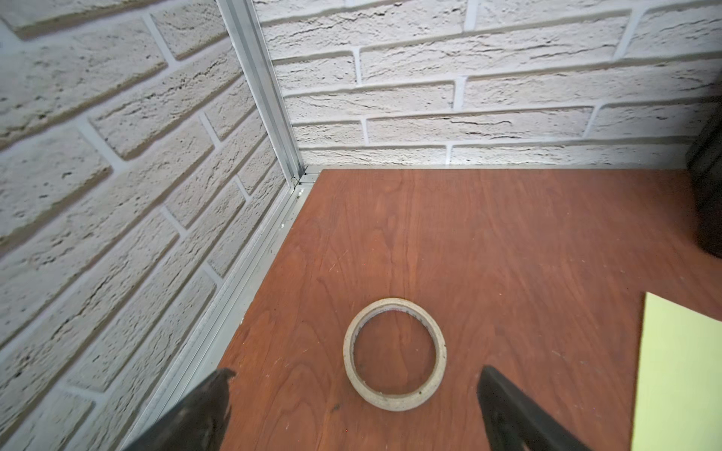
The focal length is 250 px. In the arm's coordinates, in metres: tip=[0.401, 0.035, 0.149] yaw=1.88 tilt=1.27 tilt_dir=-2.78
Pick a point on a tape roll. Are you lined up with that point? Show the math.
Tape roll: pixel (394, 403)
Where the gripper would land, going straight down: (386, 445)
Offset right in the picture ≈ 0.009 m
Offset up in the picture ≈ 0.025 m
Picture right, in the arm's axes = (cos(yaw), sin(yaw)) = (cos(1.88), sin(1.88)) = (-0.304, 0.953)
Picture up, in the arm's axes = (-sin(yaw), cos(yaw)) = (-0.953, -0.304)
Move = offset right × picture right + offset up × picture up = 0.009 × (-0.304, 0.953) + 0.025 × (-0.953, -0.304) = (-0.027, 0.001) m
Target = tip + move = (0.401, 0.035) + (-0.027, 0.001) = (0.374, 0.036) m
Length of the move = √((-0.027)² + 0.001²) = 0.027 m
Lined up (within 0.02 m)? 0.027 ≥ 0.02, so no
